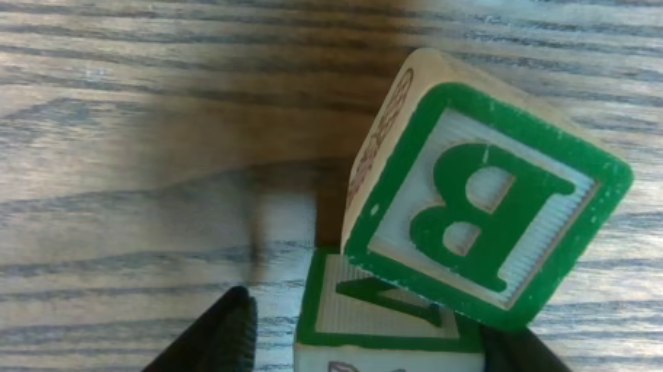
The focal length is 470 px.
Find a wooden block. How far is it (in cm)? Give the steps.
Position in the image: (388, 353)
Endpoints: (297, 328), (477, 328)
Span in pixels = 477 - 297 = 180 px
Real span: about 2.9 cm
Distance from the camera = focal length * real span / span in pixels = 470 * 2.9 / 180 = 7.6 cm
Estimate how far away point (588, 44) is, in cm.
8.4
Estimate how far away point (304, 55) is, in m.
0.088
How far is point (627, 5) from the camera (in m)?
0.081
